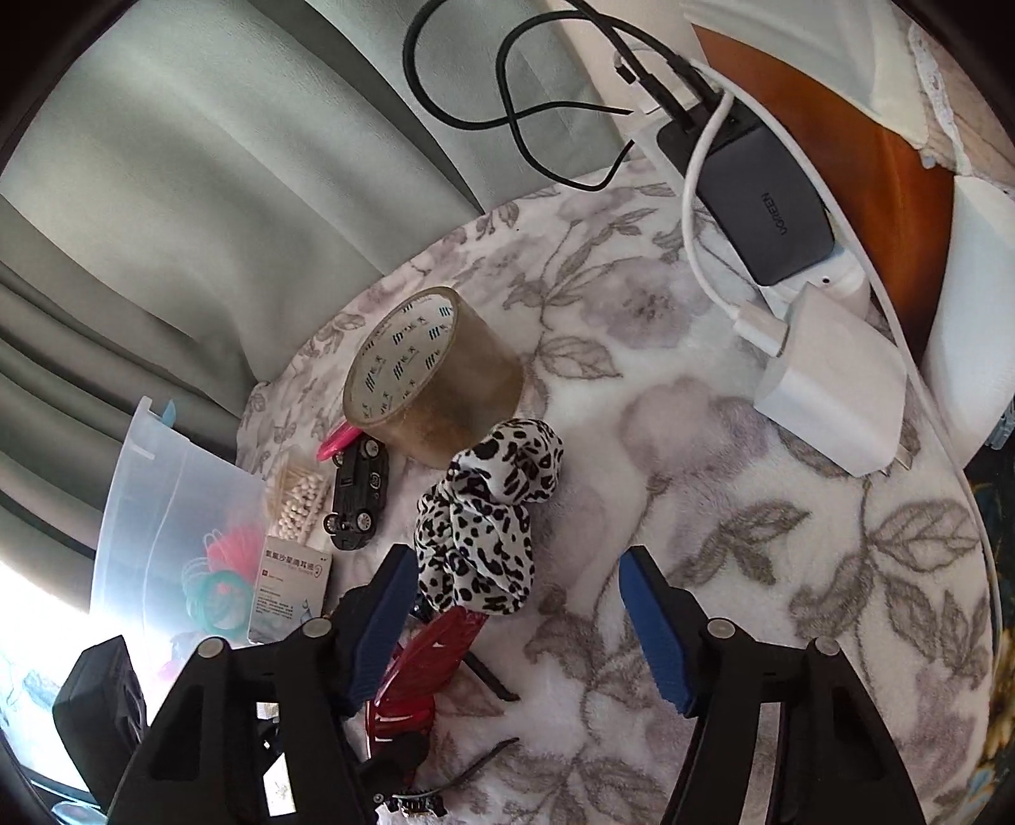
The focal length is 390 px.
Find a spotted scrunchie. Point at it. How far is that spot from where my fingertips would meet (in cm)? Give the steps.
Where the fingertips would meet: at (518, 554), depth ≈ 12.9 cm
Spotted scrunchie: at (474, 545), depth ≈ 12.1 cm
Ahead = object depth − fingertip depth = 12.1 − 12.9 = -0.8 cm
Right of the fingertips ≈ -1.4 cm
Down from the fingertips ≈ -0.5 cm
Total distance = √(ahead² + right² + down²) = √((-0.8)² + (-1.4)² + (-0.5)²) = 1.7 cm
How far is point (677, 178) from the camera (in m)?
0.155
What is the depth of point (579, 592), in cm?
13.8
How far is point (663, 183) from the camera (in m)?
0.204
